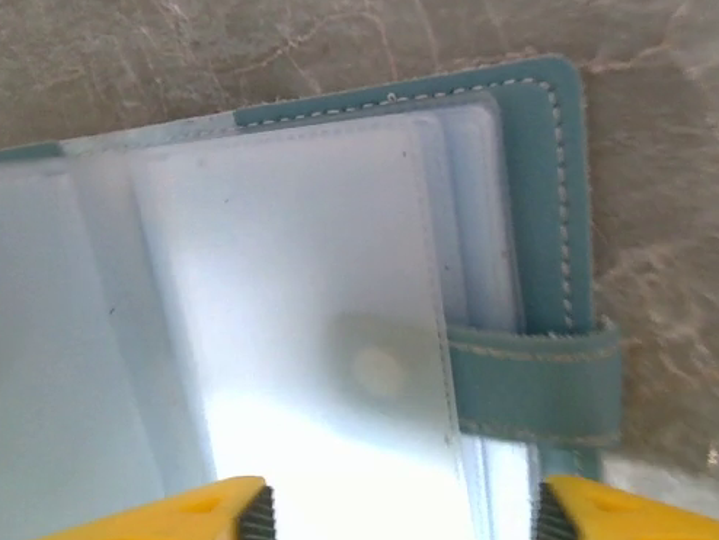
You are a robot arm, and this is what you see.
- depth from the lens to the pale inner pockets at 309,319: 4.0 in.
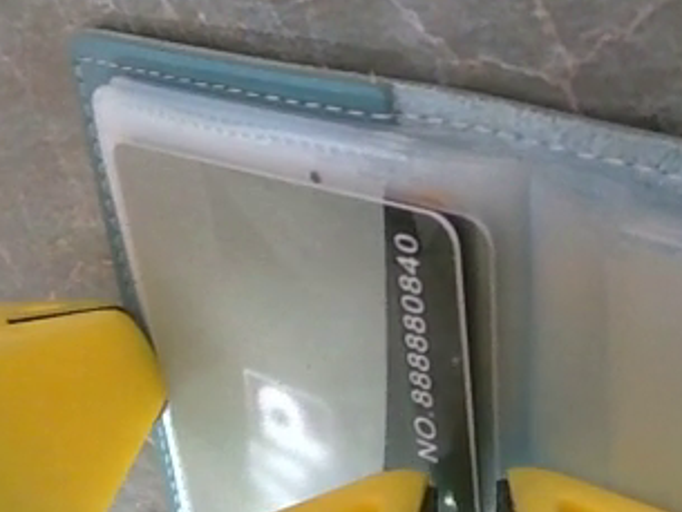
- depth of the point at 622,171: 3.0 in.
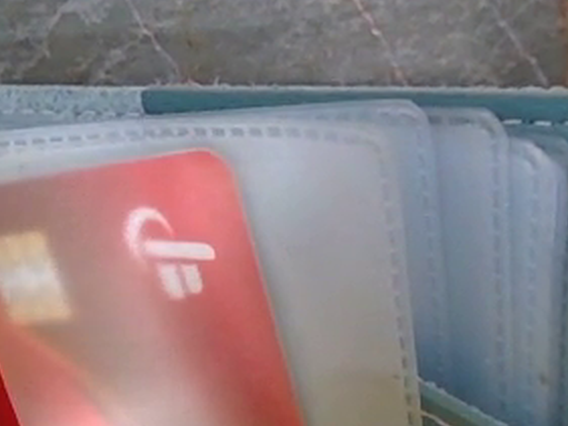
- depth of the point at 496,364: 3.0 in.
